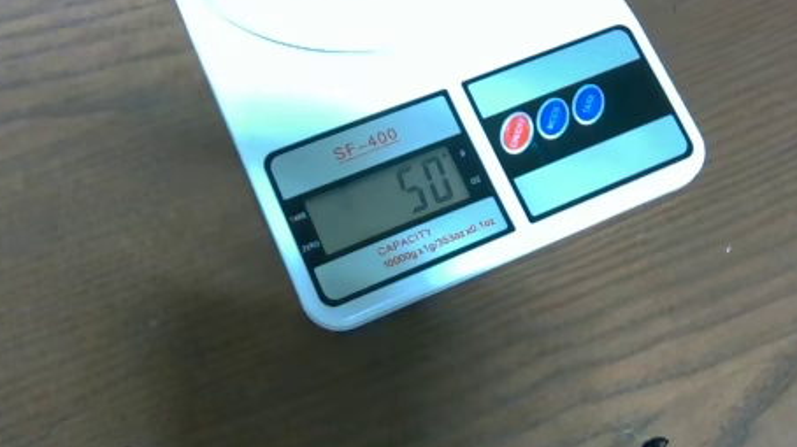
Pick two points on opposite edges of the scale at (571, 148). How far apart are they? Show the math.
True span ≈ 15.2 cm
Opposite edges: (240, 158), (621, 1)
Span in the image = √((621 − 240)² + (158 − 1)²) = 412 px
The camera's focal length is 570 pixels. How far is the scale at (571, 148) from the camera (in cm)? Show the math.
Depth = focal length × true span / span in the image = 570 × 15.2 / 412 = 21.0 cm
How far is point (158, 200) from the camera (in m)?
0.20
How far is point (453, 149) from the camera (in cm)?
19.4
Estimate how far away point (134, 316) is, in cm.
19.2
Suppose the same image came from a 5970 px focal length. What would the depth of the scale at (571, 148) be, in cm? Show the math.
Depth = focal length × true span / span in the image = 5970 × 15.2 / 412 = 220.3 cm
